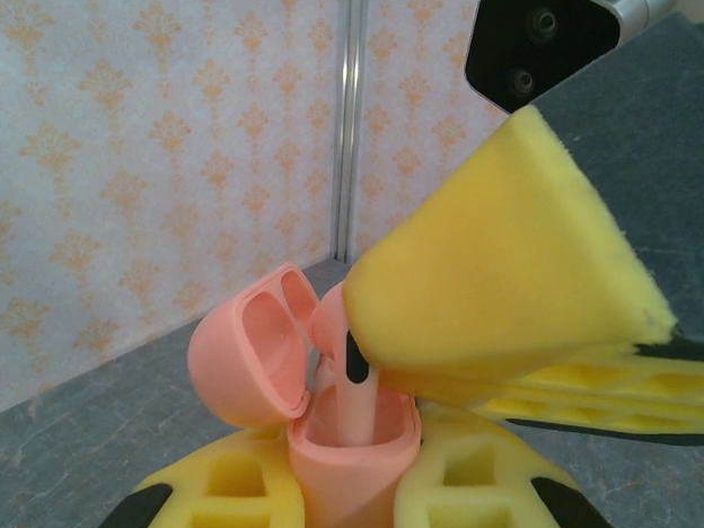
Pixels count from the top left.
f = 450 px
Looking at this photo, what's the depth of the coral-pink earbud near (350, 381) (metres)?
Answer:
0.065 m
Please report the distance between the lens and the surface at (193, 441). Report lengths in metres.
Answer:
0.486 m
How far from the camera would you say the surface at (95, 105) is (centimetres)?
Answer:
49.8 cm
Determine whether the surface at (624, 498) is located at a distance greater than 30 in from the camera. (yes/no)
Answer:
No
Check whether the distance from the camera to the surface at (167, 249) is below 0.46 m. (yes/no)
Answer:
No
